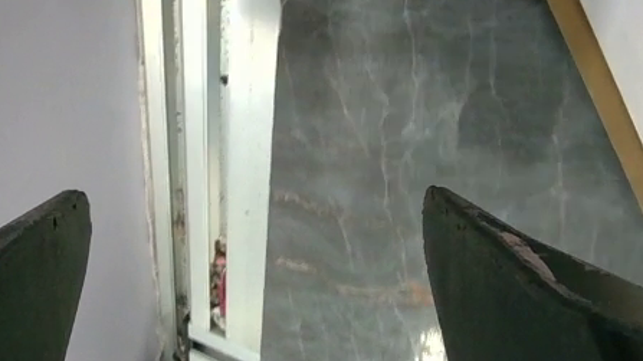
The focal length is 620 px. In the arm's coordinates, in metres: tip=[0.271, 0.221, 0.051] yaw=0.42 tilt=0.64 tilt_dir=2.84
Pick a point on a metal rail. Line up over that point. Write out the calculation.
Metal rail: pixel (246, 64)
Where the gripper would land: (321, 132)
Offset right in the image ≈ -0.031 m
Offset up in the image ≈ 0.012 m
Image right, in the arm's axes = (cos(yaw), sin(yaw)) = (cos(0.42), sin(0.42)) = (0.913, 0.408)
Image up, in the arm's axes = (-sin(yaw), cos(yaw)) = (-0.408, 0.913)
Move = offset right × image right + offset up × image up = -0.031 × (0.913, 0.408) + 0.012 × (-0.408, 0.913) = (-0.033, -0.002) m
Target = tip + move = (0.271, 0.221) + (-0.033, -0.002) = (0.238, 0.219) m
Distance to move = √((-0.033)² + (-0.002)²) = 0.033 m
Lined up before the move (within 0.02 m)? 0.033 ≥ 0.02, so no
